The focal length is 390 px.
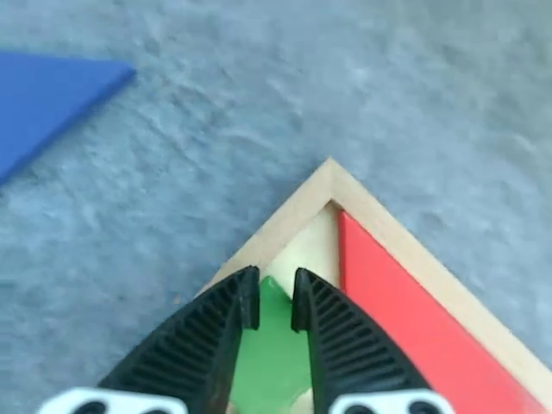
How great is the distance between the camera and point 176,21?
13.0cm

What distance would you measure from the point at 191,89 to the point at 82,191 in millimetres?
49

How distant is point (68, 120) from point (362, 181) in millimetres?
97

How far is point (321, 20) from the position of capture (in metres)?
0.133

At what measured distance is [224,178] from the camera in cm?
13.1

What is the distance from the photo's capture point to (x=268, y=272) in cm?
13.1

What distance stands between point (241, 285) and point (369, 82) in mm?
81

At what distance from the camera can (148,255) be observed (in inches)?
5.13

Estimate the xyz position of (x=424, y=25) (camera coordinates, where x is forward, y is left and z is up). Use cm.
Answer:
(13.5, -4.8, 6.3)

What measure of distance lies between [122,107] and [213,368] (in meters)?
0.091

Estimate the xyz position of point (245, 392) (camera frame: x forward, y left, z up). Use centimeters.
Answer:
(12.3, 1.3, -5.8)

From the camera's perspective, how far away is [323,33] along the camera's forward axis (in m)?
0.133

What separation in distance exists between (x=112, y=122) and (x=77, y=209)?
0.031 m

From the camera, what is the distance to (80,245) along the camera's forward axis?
12.9cm

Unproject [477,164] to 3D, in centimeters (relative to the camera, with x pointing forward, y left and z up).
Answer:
(13.6, -6.6, 1.5)

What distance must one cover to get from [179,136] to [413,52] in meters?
0.085

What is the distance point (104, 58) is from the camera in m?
0.129

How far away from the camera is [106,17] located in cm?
12.9
